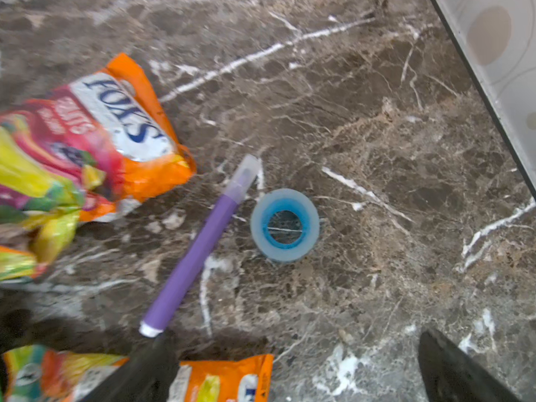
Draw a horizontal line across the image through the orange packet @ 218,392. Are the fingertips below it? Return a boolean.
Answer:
false
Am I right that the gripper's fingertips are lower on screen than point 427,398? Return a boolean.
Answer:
false
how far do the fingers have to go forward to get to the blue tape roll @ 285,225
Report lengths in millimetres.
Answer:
approximately 107 mm
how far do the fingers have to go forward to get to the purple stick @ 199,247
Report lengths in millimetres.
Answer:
approximately 81 mm
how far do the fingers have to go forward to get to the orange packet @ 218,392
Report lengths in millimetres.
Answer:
approximately 20 mm
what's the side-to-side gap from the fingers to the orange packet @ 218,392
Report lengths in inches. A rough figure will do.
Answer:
left: 2 in
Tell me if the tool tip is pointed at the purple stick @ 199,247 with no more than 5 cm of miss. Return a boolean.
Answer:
false
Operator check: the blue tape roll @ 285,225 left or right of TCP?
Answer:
left
